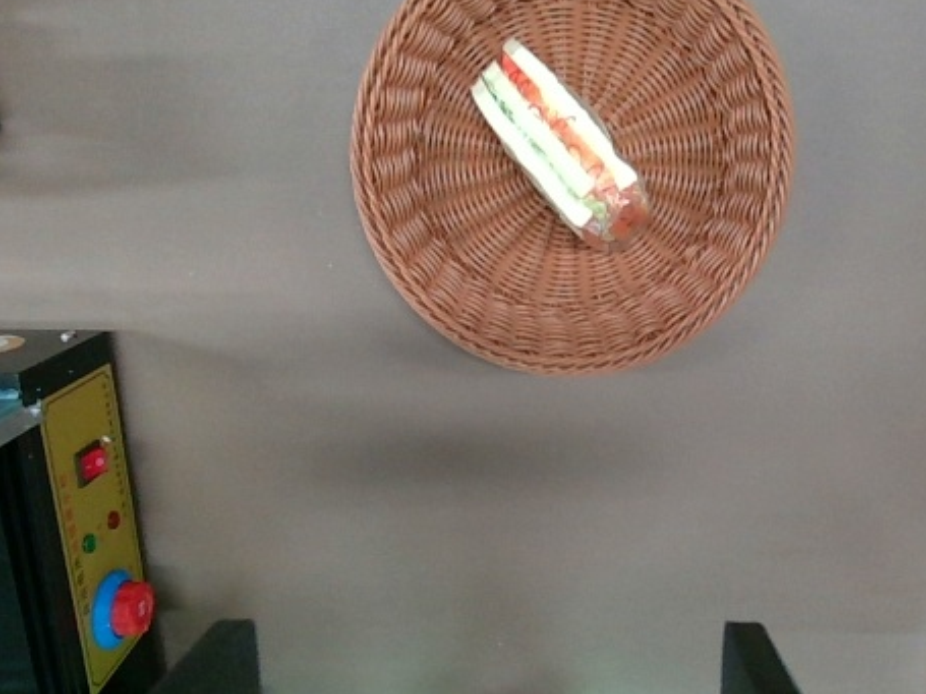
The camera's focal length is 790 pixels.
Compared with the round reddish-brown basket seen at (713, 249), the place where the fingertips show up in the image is lower.
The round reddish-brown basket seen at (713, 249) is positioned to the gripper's right.
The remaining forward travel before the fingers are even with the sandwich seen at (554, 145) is 13.4 inches.
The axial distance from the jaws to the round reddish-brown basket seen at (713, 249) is 16.6 inches.
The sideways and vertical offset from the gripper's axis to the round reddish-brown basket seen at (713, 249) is 5.0 inches to the right and 3.1 inches up.
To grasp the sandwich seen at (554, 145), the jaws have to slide right.
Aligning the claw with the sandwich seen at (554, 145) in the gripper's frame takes 0.5 inches to the right and 5.5 inches up.
